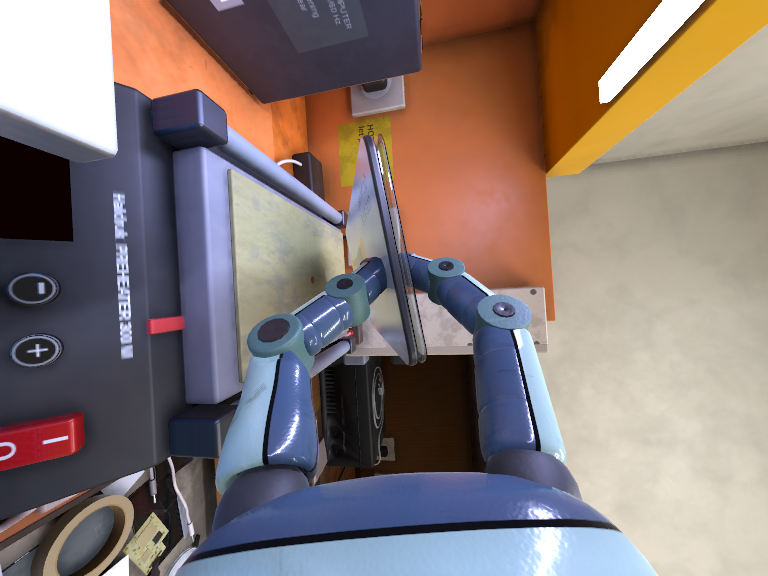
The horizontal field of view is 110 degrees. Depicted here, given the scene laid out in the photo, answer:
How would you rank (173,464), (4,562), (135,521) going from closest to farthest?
(4,562) < (135,521) < (173,464)

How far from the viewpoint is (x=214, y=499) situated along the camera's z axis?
50.2 cm

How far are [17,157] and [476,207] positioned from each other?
40.4 cm

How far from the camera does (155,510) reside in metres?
0.397

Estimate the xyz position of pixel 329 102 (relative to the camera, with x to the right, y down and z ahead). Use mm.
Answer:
(-87, -298, 435)

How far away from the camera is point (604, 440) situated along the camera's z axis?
91.1cm

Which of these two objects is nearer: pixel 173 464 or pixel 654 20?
pixel 654 20

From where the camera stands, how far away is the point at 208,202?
11.8 cm

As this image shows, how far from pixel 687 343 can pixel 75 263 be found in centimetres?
134.0

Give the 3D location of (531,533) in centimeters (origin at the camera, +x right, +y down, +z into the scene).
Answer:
(1.4, 2.3, 2.6)

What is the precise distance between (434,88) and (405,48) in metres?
0.179

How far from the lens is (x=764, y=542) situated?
2.728 feet

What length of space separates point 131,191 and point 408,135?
387mm

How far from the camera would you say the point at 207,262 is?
0.116m

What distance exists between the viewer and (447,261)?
0.080 meters

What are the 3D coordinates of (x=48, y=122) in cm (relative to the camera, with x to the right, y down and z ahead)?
(-6.1, -3.0, 4.9)

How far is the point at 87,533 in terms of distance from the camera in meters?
0.319

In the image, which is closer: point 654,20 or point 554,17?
point 654,20

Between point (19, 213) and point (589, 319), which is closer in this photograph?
point (19, 213)

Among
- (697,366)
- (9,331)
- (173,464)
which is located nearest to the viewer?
(9,331)

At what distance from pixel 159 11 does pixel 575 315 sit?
1.136 m

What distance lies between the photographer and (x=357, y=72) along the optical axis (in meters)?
0.276

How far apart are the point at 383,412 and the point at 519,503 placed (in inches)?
37.77
